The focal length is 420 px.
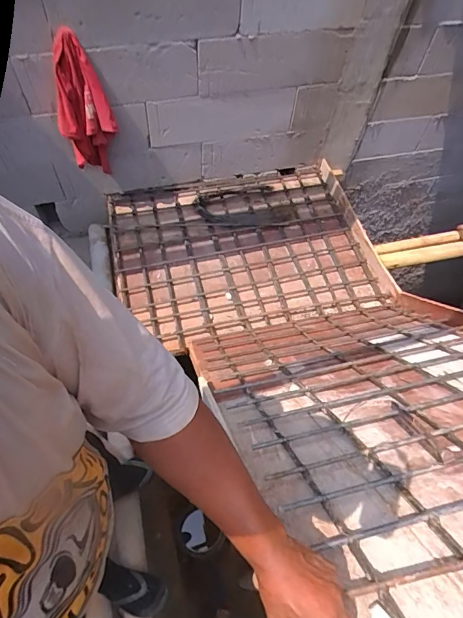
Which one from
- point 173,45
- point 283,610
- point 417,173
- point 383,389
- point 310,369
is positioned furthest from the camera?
point 417,173

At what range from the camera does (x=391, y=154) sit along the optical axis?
2.330 meters

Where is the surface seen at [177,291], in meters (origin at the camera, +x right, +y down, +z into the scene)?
(-0.227, -0.072, 1.730)

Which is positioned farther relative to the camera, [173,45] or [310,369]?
[173,45]

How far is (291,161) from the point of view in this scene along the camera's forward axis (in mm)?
2207

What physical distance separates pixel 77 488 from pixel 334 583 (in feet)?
0.981

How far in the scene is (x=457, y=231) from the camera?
2.207 meters

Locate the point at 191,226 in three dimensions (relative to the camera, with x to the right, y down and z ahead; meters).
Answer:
(-0.189, -0.388, 1.955)

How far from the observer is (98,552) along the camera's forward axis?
0.408 metres

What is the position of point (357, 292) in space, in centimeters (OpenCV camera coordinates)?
(52.4, -6.7, 173.7)

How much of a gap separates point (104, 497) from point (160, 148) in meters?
1.704

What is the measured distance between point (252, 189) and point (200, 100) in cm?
52.2

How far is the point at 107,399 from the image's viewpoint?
340 millimetres

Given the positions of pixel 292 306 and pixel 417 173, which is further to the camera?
pixel 417 173

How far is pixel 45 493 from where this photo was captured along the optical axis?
277 millimetres

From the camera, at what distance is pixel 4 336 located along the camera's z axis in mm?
236

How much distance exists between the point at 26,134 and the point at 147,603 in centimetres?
167.5

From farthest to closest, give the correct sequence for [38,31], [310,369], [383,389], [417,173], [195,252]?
[417,173]
[195,252]
[38,31]
[310,369]
[383,389]

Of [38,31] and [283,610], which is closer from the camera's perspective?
[283,610]

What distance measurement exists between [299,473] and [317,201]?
1653 mm

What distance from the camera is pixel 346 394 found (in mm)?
1016

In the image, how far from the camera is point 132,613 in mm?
1200

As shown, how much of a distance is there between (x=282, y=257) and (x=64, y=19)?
1.172m
